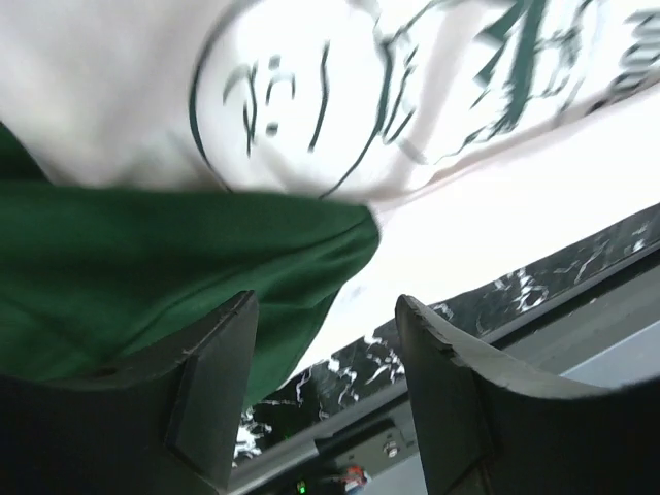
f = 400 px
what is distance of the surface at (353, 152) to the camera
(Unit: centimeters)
Approximately 18.2 cm
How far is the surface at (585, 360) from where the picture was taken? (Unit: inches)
Approximately 17.7 in
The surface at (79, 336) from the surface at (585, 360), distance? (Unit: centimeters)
Approximately 49.1 cm
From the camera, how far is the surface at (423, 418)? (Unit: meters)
Approximately 0.110 m
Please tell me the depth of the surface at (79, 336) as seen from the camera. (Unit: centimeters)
Approximately 16.4 cm
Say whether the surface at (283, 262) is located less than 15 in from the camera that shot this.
Yes
